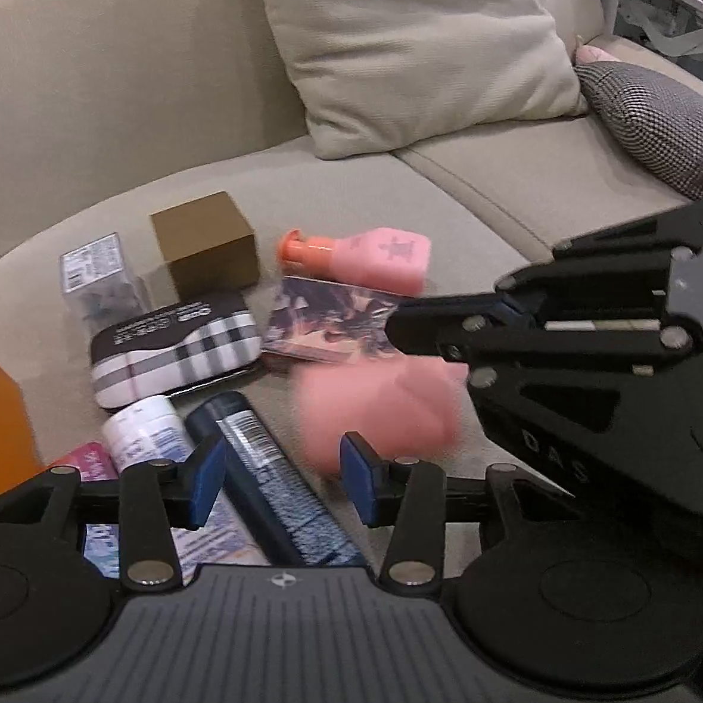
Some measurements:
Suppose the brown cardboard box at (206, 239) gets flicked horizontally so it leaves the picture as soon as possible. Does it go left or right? Left
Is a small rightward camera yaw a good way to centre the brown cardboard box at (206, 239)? No
